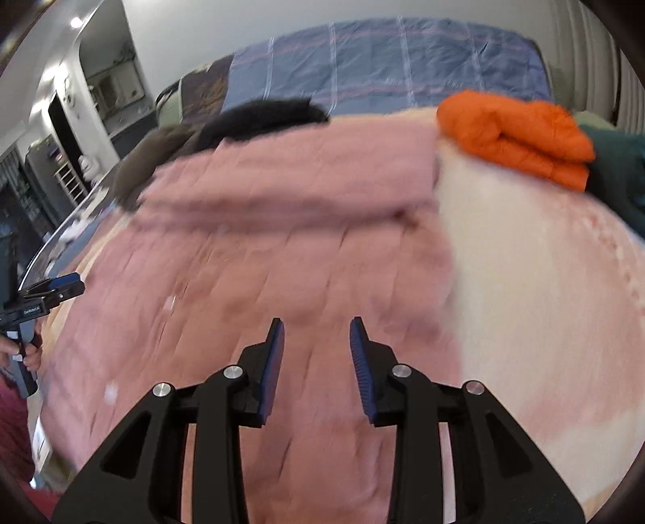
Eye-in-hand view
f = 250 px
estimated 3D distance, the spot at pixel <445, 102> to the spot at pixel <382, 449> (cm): 55.5
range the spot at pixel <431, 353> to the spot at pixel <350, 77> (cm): 102.1
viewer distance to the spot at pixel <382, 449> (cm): 8.3
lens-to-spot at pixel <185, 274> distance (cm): 20.4
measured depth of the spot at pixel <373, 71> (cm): 74.3
